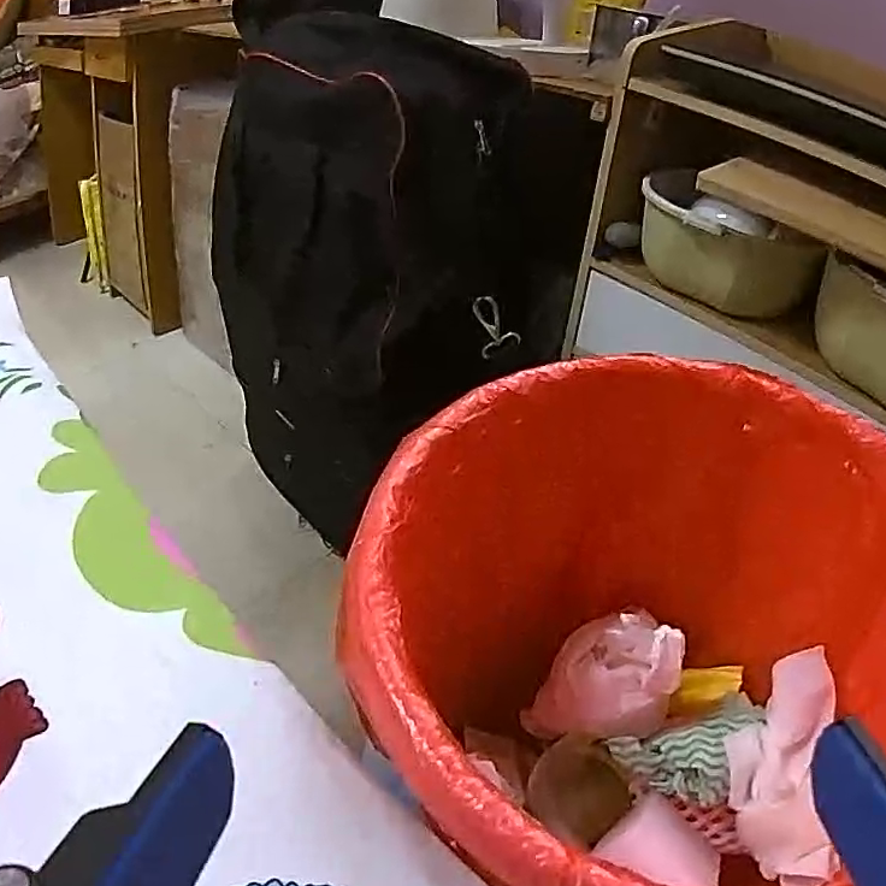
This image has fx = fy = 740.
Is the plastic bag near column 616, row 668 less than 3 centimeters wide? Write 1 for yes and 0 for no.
0
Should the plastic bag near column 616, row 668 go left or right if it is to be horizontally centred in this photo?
left
